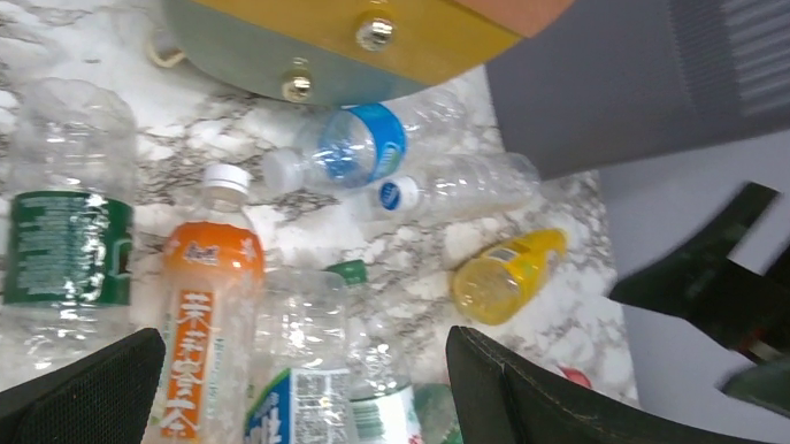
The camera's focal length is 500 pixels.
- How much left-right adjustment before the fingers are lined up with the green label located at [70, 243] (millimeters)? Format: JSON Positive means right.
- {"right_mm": -117}
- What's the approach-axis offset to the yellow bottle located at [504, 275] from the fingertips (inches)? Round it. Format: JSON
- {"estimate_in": 9}
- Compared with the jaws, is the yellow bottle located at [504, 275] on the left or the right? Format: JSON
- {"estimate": "right"}
